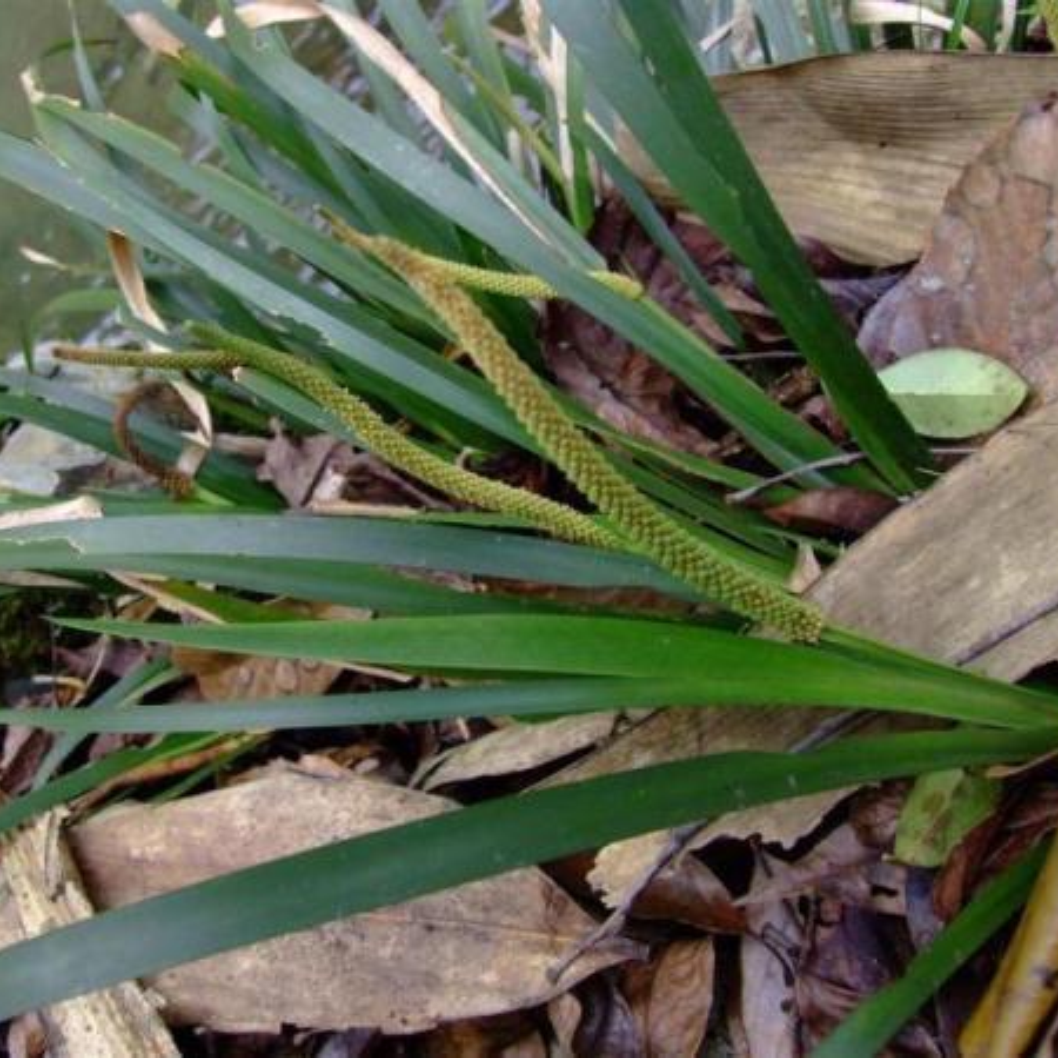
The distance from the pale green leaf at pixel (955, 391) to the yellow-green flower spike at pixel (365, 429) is 187 millimetres.
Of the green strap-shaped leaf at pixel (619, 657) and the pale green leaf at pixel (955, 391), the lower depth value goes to the green strap-shaped leaf.
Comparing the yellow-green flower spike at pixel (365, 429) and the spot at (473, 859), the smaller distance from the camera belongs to the spot at (473, 859).
